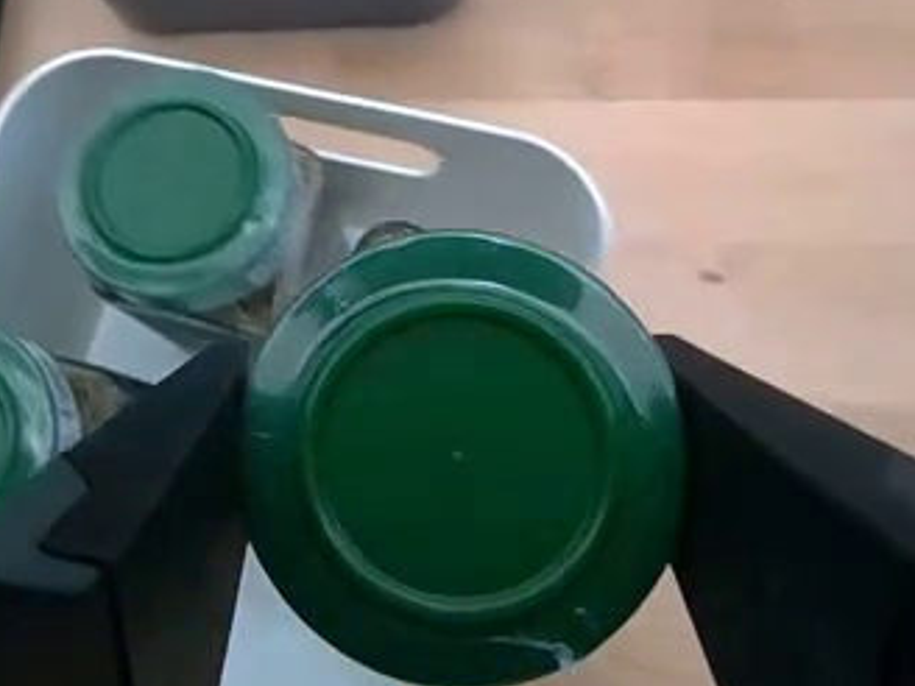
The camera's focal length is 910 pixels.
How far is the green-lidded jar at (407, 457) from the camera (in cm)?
8.8
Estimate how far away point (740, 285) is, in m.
0.26
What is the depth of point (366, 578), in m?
0.08
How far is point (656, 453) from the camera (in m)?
0.09
